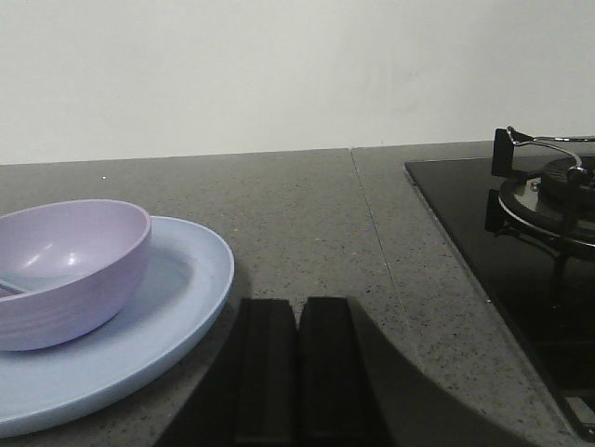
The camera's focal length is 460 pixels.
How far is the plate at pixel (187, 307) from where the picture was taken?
30.3 cm
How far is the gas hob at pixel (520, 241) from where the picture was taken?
37.0 cm
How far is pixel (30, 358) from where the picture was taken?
26.8 cm
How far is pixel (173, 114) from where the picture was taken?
66.2 cm
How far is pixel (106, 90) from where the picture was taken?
65.1 cm
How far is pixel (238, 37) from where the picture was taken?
62.1 cm
